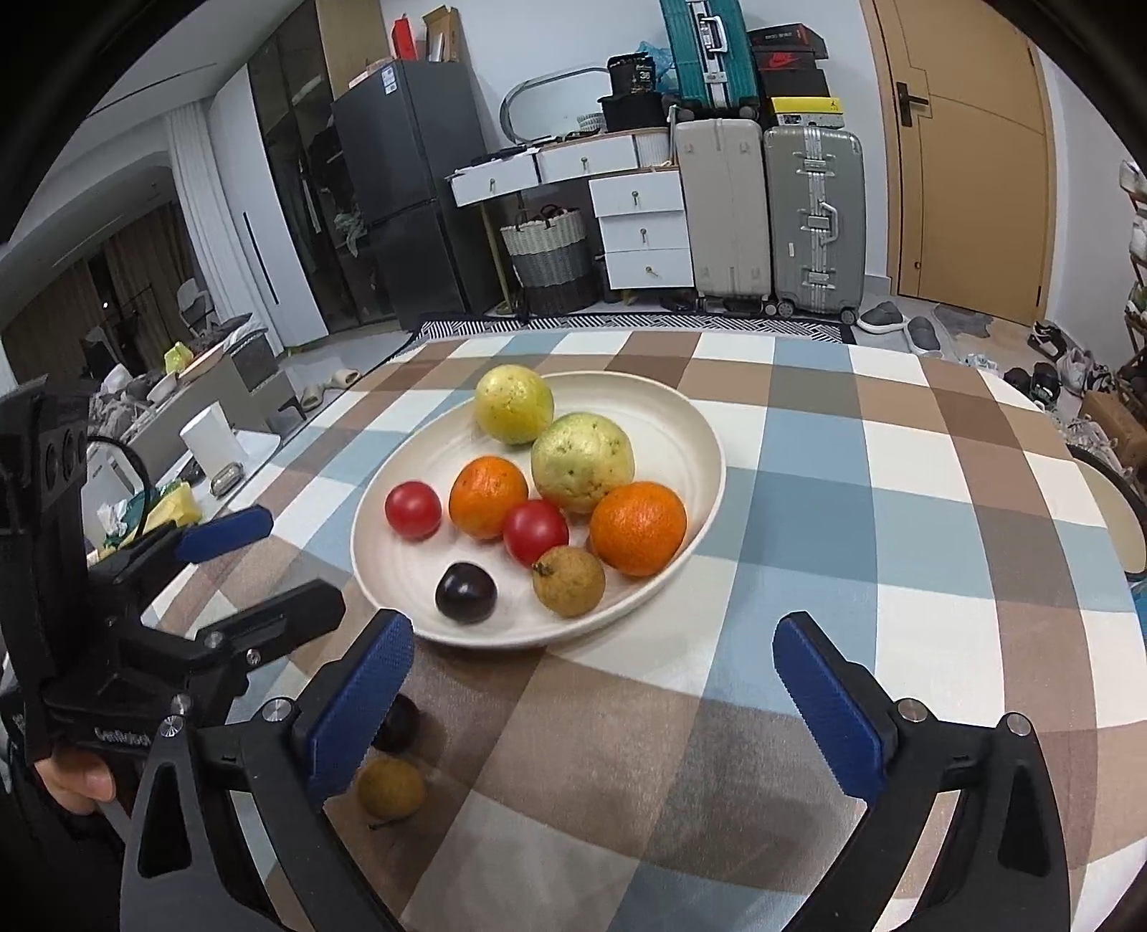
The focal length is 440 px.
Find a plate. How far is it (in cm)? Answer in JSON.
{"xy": [679, 451], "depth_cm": 23.5}
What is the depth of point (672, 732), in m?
0.138
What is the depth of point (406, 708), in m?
0.144
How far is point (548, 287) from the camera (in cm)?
169.7
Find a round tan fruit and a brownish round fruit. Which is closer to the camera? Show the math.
Round tan fruit: pixel (583, 454), depth ~ 18.6 cm
Brownish round fruit: pixel (567, 577), depth ~ 16.1 cm
Depths: 16.1 < 18.6
Answer: brownish round fruit
